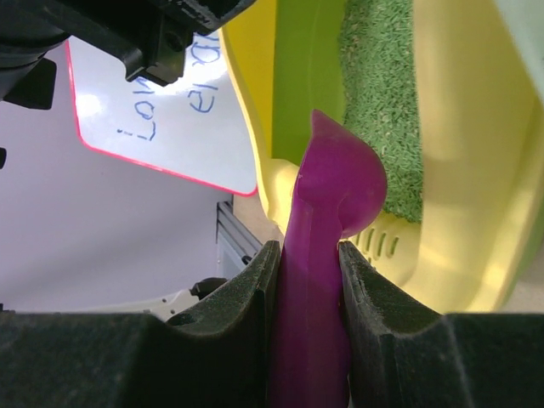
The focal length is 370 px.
Please verify whether the lens is less than 20 centimeters from the spot at [314, 17]. Write 1 for yes and 0 for no.
0

From the camera, how far is the spot at [523, 72], in cm? Digits only.
13.6

In this picture, how far from the camera is the spot at [441, 129], in cm? Digits only.
14.7

Of the spot at [176, 146] and the spot at [65, 224], which is a longer way from the camera?
spot at [65, 224]

Compute the depth of the spot at [172, 225] in camera coordinates. Use cm. Digits only.
77.5

